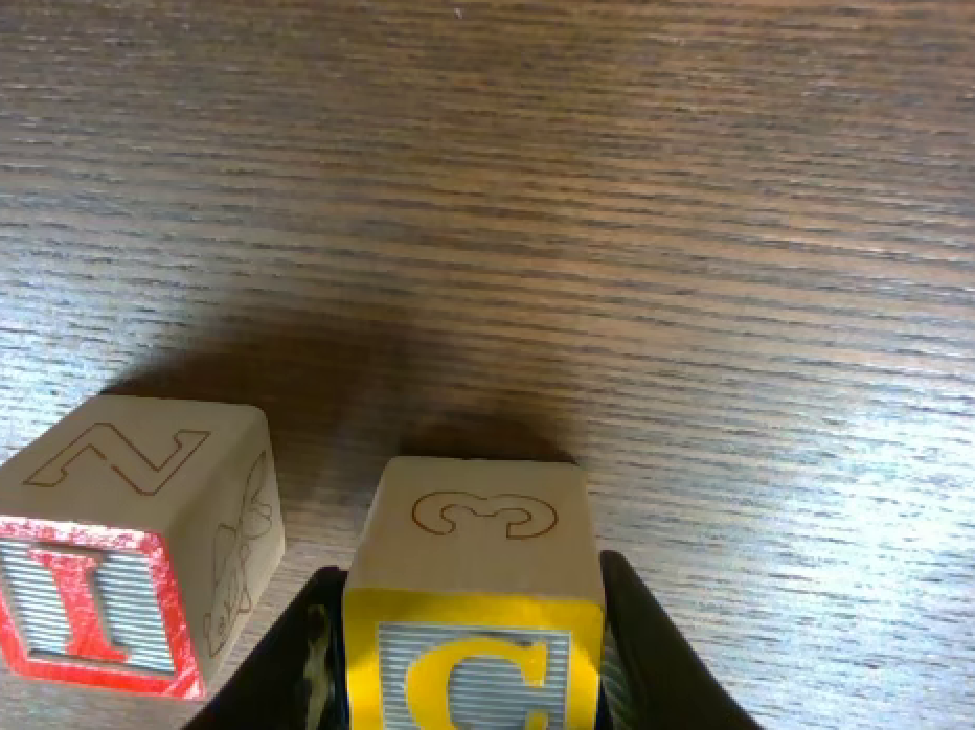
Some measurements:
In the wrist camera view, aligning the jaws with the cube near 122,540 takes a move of 3.9 centimeters left and 1.7 centimeters up.
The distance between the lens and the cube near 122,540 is 8.1 centimeters.
